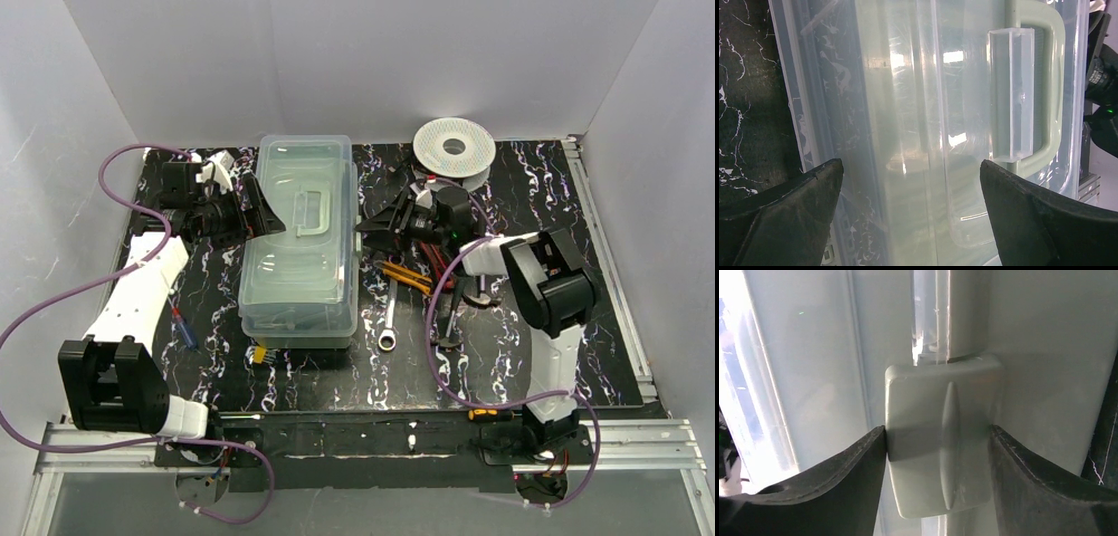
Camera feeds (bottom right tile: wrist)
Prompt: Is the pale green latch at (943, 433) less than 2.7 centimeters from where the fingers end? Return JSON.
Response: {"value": true}

